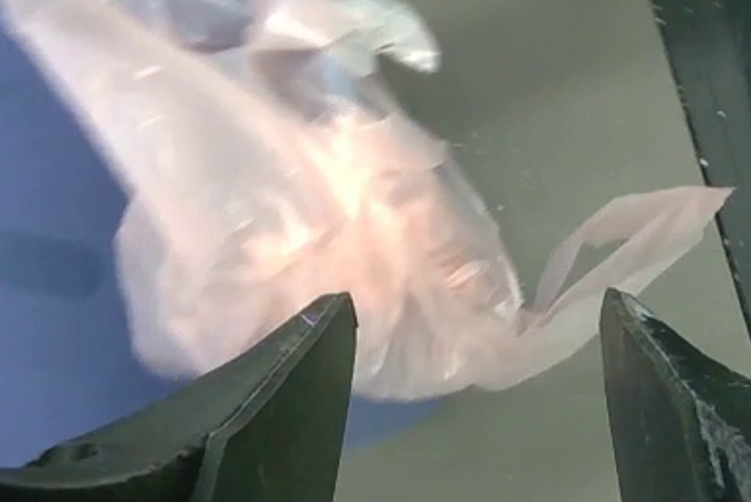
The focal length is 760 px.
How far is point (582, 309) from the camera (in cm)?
29.7
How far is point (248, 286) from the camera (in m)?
0.23
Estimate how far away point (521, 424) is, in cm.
49.7
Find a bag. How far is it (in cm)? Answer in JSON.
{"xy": [283, 184], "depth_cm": 23.5}
